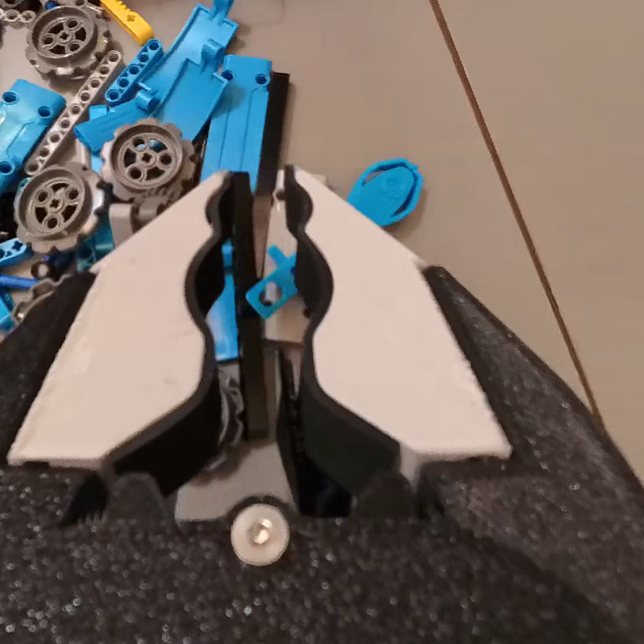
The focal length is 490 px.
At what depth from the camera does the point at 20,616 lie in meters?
0.049

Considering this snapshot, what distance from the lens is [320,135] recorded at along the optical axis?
0.706ft

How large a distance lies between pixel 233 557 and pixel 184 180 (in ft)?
0.548

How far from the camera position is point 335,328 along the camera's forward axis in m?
0.084

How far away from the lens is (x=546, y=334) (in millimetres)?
214

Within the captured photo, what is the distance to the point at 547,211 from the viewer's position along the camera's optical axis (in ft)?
0.731

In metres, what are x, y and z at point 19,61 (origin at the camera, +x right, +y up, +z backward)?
(-0.147, 0.125, -0.201)

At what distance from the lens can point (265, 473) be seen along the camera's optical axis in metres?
0.195

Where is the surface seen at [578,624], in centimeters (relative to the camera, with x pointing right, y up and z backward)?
(2.3, -2.7, -5.5)

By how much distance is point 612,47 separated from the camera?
0.239 meters

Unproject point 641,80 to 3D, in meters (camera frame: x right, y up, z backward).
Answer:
(0.154, 0.119, -0.238)

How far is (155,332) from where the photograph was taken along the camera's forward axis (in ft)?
0.263

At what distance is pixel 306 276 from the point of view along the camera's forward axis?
107mm
